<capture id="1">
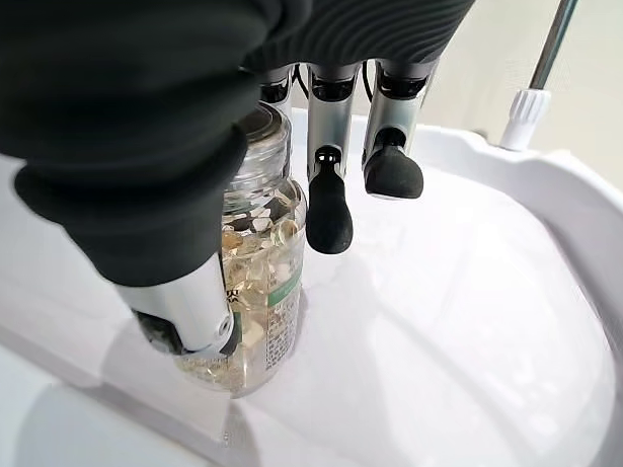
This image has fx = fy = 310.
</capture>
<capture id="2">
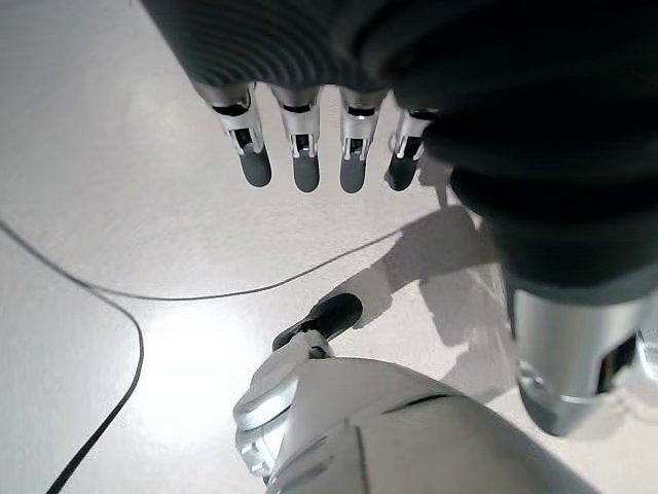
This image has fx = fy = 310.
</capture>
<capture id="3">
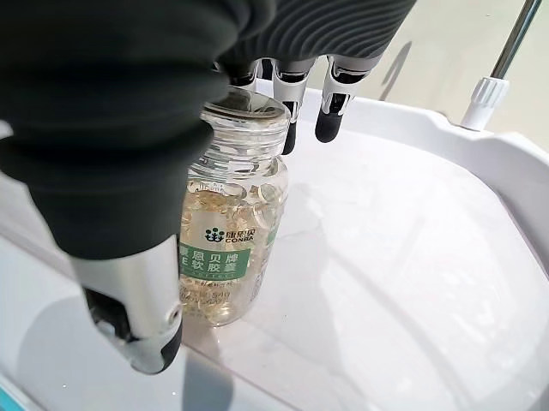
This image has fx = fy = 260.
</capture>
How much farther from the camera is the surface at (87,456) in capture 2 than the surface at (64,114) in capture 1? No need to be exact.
24 inches
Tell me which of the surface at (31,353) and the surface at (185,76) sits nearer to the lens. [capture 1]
The surface at (185,76)
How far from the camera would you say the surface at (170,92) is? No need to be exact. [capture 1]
About 2 inches
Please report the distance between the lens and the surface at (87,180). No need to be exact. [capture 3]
About 2 inches
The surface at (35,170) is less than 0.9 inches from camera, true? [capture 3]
No
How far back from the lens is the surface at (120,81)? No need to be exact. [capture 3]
About 2 inches
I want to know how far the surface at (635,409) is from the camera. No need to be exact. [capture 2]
About 29 inches
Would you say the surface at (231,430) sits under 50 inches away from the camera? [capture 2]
Yes
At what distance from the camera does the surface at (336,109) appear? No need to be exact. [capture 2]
About 31 inches
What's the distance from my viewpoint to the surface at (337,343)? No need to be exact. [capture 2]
About 29 inches
